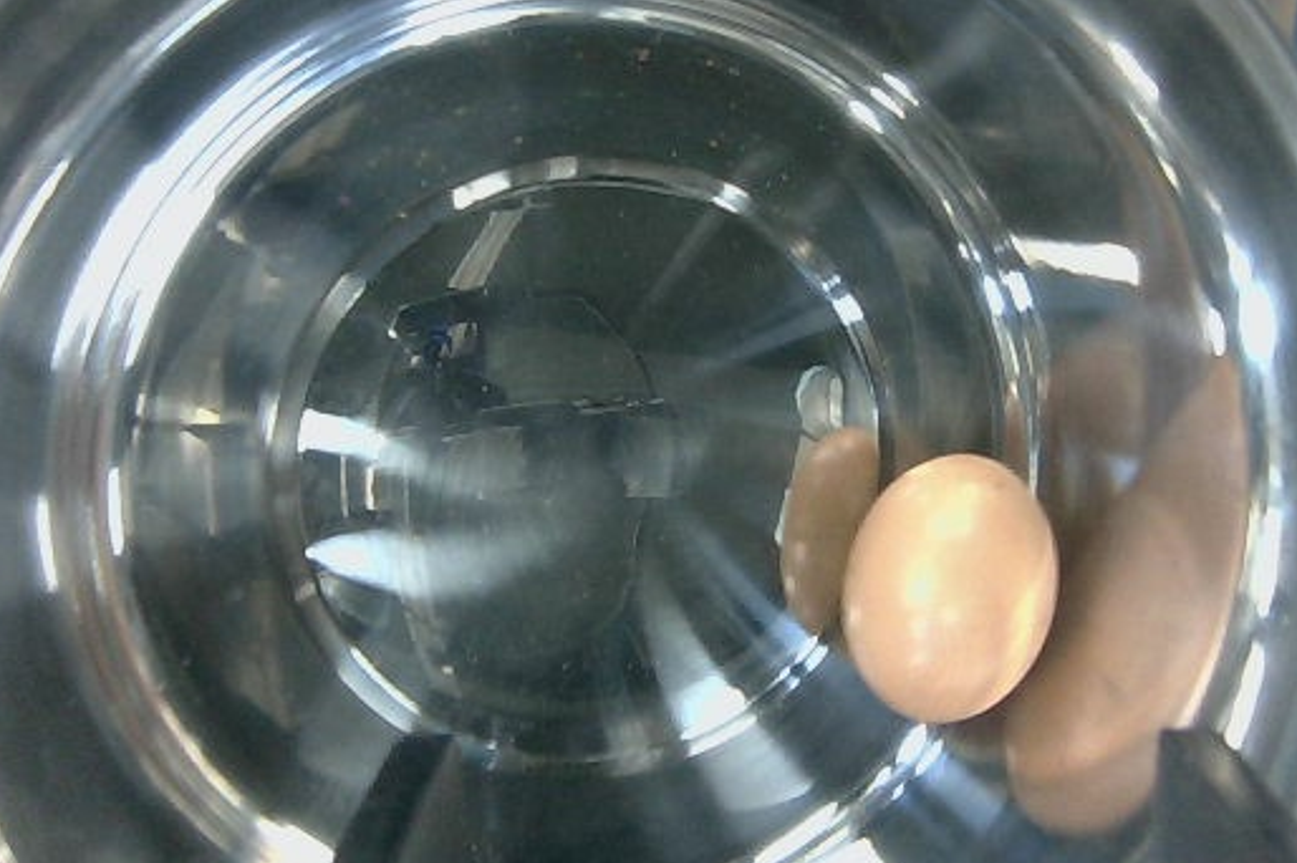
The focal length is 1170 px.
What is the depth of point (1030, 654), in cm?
23.5
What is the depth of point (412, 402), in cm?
24.5
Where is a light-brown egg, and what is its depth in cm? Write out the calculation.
Pixel: (952, 563)
Opposite edges: (950, 457), (950, 720)
Span in the image = 720 - 457 = 263 px
Physical span ≈ 5.3 cm
Depth = focal length · physical span / span in the image = 1170 · 5.3 / 263 = 23.6 cm
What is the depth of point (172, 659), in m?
0.210
